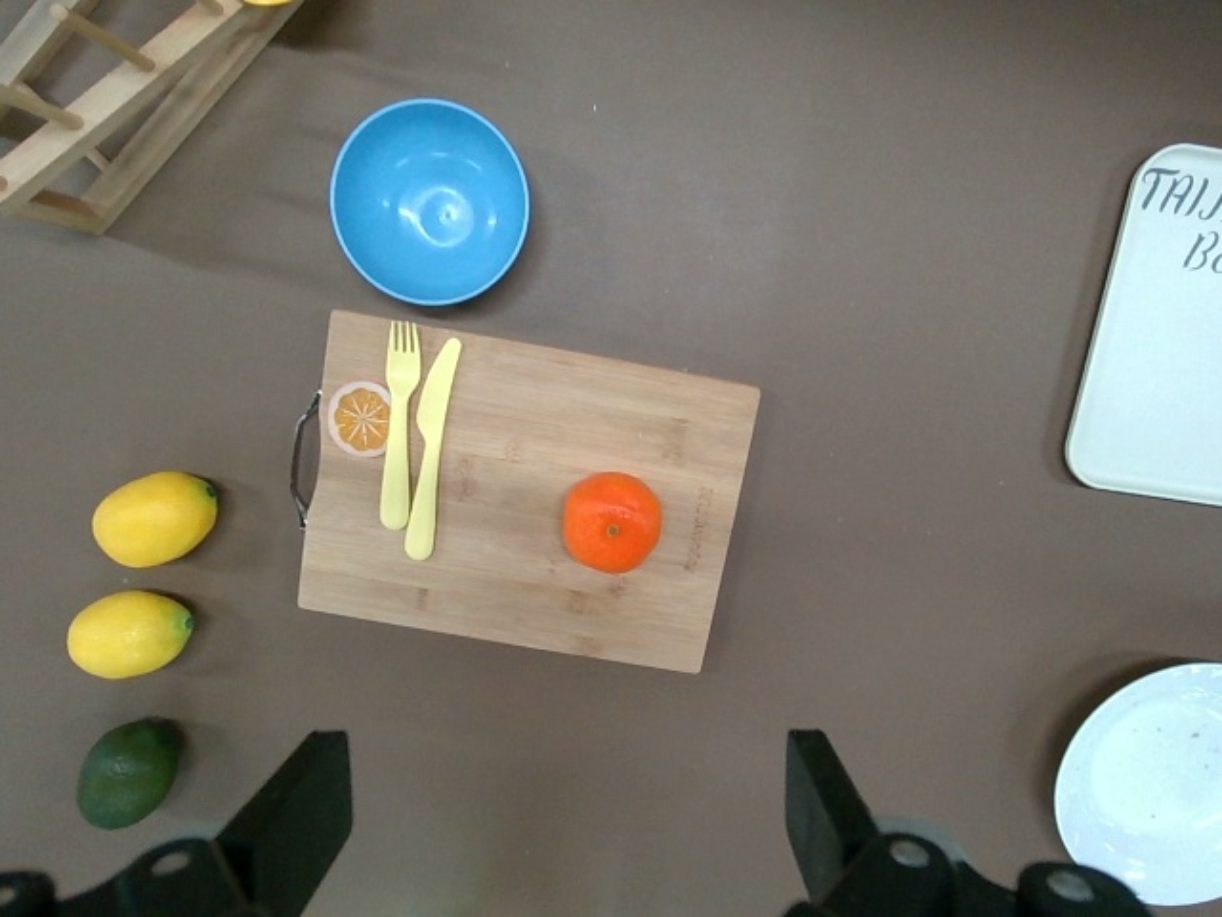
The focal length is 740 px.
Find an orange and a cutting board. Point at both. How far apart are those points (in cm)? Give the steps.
Orange: at (613, 511), depth ≈ 52.7 cm
Cutting board: at (545, 419), depth ≈ 57.1 cm
Offset in the image plane ≈ 8.6 cm
Depth offset = 57.1 - 52.7 = 4.4 cm
Total distance = sqrt(offset in the image plane^2 + depth offset^2) = sqrt(8.6^2 + 4.4^2) = 9.7 cm
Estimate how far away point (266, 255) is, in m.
0.555
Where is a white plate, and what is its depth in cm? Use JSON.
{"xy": [1138, 782], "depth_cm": 64.0}
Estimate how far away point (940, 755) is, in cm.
64.0
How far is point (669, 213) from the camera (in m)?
0.560
